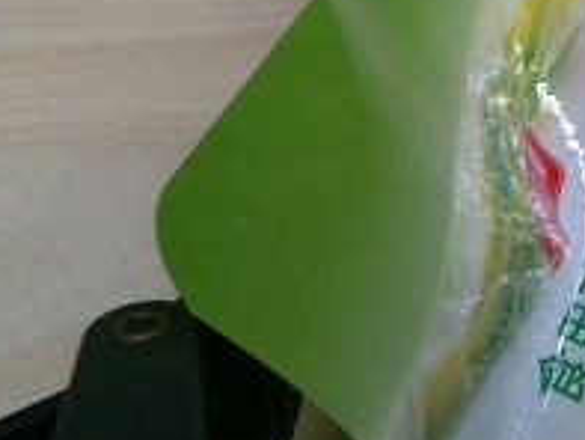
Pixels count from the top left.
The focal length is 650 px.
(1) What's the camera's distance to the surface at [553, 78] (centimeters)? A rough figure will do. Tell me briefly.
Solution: Along the camera's viewing axis, the surface at [553, 78] is 14 centimeters out.
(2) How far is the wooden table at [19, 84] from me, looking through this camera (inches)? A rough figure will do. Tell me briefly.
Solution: The depth of the wooden table at [19, 84] is 6 inches.
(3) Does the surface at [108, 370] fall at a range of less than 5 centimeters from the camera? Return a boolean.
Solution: false
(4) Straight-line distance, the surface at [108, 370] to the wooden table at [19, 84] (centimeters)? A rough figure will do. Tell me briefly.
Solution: From the surface at [108, 370] to the wooden table at [19, 84] it is 11 centimeters.
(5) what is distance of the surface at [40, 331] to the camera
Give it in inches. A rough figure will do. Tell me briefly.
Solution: From where the picture was taken, the surface at [40, 331] is about 5 inches away.
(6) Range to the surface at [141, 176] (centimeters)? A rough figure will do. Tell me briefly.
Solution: Relative to the camera, the surface at [141, 176] sits at a depth of 15 centimeters.
